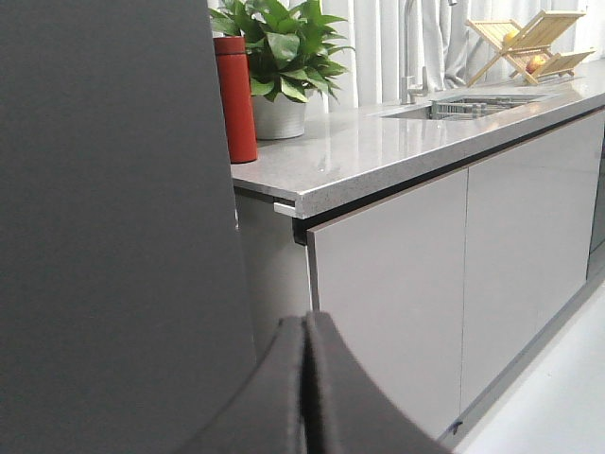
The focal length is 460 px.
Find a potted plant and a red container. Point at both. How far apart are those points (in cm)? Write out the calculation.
Potted plant: at (290, 46), depth: about 99.5 cm
Red container: at (230, 47), depth: about 82.8 cm
Difference in the image plane: about 12.0 cm
Depth difference = 99.5 - 82.8 = 16.7 cm
Total distance = sqrt(difference in the image plane^2 + depth difference^2) = sqrt(12.0^2 + 16.7^2) = 20.6 cm
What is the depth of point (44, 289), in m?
0.441
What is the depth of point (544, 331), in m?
1.567
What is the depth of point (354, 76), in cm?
166.4
